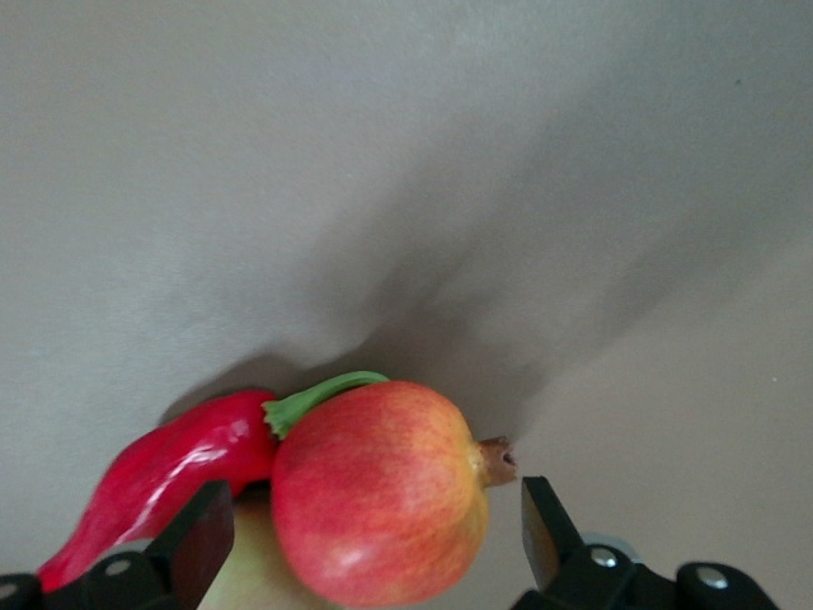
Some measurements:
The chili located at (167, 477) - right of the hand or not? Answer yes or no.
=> no
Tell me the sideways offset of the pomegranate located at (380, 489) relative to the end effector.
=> Best guess: 0.2 centimetres right.
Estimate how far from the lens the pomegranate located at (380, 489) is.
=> About 14.9 centimetres from the camera.
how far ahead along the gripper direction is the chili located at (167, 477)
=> 1.5 centimetres more.
